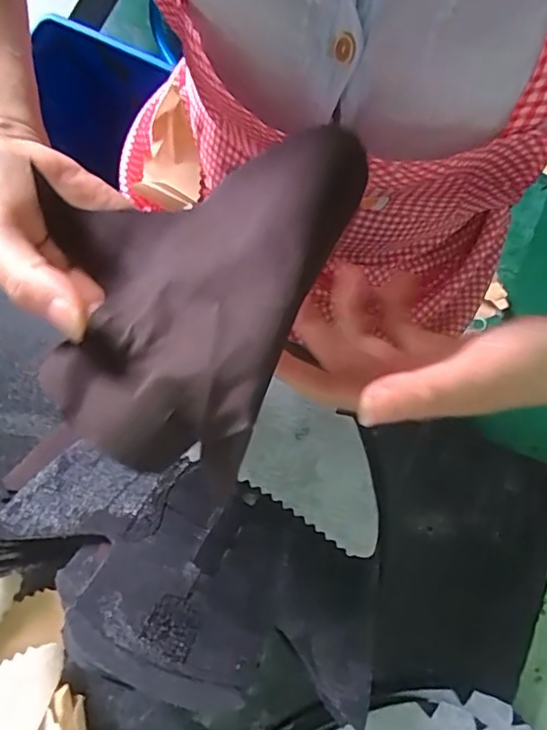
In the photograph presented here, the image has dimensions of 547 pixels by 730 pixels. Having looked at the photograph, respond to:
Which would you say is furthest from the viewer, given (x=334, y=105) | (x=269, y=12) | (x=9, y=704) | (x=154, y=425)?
(x=9, y=704)

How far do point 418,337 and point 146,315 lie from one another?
0.163m

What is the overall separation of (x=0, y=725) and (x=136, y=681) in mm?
122

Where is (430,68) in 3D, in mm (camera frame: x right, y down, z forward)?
(68, -128, 235)

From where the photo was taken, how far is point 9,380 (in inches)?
13.70

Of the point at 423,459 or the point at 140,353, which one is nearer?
the point at 140,353

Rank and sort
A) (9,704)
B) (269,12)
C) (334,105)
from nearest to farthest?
(269,12) < (334,105) < (9,704)

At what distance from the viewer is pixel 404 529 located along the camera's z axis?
33.6 centimetres

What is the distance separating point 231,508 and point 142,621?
0.240 feet

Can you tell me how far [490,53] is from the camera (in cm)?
22.3

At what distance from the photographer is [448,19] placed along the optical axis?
0.730 feet

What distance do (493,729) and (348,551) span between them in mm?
129

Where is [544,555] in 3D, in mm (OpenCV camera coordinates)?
(165, 116, 332)

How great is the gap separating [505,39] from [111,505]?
0.280 m

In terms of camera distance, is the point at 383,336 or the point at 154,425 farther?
the point at 383,336

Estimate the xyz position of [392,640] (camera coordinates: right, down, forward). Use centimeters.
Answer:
(7.0, 16.2, 32.0)

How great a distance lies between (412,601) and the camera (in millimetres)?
326

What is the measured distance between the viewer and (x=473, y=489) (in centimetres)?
33.9

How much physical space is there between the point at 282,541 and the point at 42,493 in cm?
12.8

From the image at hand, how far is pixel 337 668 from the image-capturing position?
0.275 meters

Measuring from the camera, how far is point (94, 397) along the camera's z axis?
0.196 meters

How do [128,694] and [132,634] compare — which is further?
[128,694]

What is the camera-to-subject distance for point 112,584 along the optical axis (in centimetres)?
25.7
